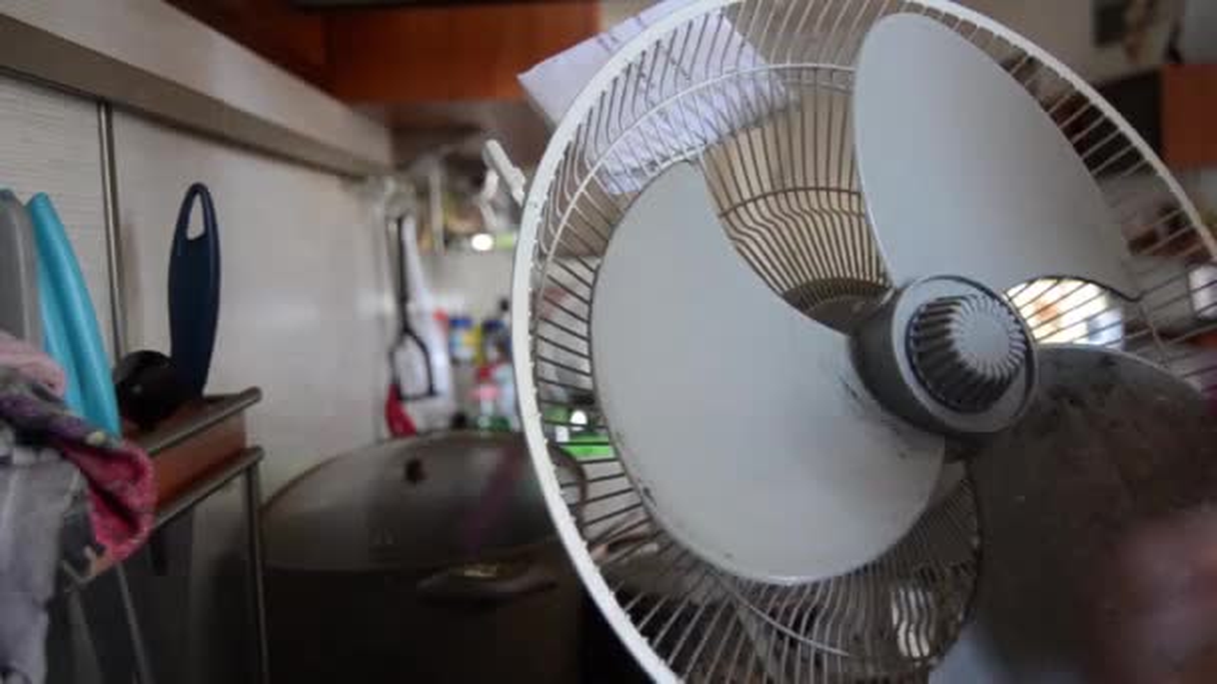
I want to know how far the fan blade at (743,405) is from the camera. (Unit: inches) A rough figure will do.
21 in
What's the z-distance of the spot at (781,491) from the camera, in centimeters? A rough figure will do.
52 cm
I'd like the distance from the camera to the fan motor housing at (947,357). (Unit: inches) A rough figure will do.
21 in
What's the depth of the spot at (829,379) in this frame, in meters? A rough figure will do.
0.56 m
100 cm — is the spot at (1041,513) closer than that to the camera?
yep
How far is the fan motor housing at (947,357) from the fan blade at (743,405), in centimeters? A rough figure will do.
11 cm
